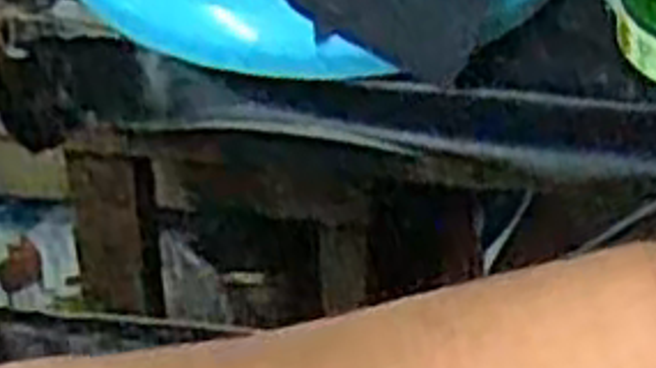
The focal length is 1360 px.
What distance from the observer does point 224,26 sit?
2.359 ft

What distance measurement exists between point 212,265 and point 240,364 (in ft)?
2.844

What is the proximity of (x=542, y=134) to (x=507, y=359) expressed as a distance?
0.403 metres

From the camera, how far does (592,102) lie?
0.722m

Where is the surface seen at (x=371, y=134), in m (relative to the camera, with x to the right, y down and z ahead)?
(0.024, -0.027, 0.737)

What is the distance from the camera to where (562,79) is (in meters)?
0.723

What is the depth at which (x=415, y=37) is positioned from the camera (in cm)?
72.7

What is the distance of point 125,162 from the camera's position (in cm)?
82.4

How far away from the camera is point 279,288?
1.227 meters

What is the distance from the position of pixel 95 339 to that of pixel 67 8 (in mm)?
359

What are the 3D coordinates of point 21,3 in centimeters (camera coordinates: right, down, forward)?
(-16.9, -10.1, 77.8)

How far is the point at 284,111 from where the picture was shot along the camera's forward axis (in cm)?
74.4

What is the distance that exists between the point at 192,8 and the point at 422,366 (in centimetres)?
42.7

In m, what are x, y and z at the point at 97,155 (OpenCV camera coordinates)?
(-0.134, -0.018, 0.822)

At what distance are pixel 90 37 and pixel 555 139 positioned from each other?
0.863ft

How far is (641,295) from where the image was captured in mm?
350

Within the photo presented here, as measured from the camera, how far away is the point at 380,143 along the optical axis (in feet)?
2.422
